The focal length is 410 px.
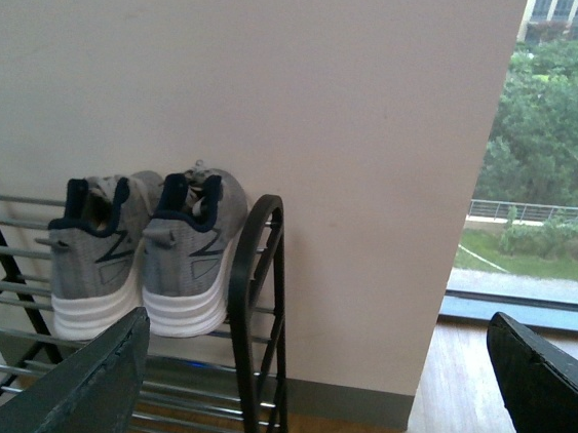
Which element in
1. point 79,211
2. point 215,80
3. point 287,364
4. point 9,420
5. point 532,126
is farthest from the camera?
point 532,126

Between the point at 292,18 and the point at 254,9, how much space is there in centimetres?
4.2

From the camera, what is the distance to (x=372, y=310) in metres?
0.624

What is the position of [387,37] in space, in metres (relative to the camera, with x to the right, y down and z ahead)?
(0.105, -0.191, 0.442)

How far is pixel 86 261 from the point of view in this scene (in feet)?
1.225

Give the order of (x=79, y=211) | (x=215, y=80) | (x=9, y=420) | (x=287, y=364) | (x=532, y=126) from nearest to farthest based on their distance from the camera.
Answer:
(x=9, y=420)
(x=79, y=211)
(x=215, y=80)
(x=287, y=364)
(x=532, y=126)

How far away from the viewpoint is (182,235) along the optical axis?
14.15 inches

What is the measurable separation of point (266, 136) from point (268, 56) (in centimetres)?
9.3

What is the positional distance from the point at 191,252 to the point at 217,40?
10.06 inches

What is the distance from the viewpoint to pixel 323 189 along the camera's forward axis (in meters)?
0.536

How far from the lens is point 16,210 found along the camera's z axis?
0.614m

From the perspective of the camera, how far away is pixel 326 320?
645 mm

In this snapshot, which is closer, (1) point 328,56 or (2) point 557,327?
(1) point 328,56

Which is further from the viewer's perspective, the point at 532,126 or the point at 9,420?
the point at 532,126

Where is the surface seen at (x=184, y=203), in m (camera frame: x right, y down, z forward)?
(-0.101, -0.012, 0.396)

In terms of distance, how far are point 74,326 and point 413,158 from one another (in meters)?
0.417

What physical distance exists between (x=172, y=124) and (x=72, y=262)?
0.228 metres

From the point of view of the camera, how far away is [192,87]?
0.500m

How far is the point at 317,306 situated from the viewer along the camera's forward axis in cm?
62.9

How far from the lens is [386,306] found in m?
0.618

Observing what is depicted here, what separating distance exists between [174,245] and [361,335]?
0.403 meters

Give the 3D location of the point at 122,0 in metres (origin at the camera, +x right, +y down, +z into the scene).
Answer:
(-0.188, -0.245, 0.466)

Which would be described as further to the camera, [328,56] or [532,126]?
[532,126]
